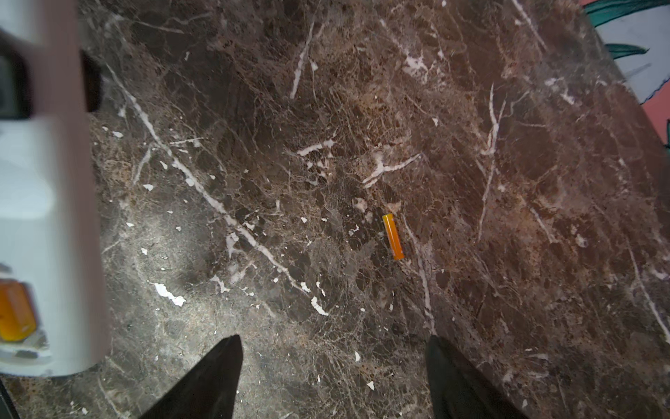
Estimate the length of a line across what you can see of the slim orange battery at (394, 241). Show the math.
Actual span ≈ 4.3 cm
Edges: (387, 214), (399, 259)
Apparent span = √((399 - 387)² + (259 - 214)²) = 47 px
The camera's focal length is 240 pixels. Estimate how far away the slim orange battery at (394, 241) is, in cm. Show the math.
Depth = focal length · actual span / apparent span = 240 · 4.3 / 47 = 22.0 cm
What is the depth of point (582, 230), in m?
0.269
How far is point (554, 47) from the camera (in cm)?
28.7
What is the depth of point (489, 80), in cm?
27.2
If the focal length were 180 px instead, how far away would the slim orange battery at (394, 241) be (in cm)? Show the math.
Depth = focal length · actual span / apparent span = 180 · 4.3 / 47 = 16.5 cm
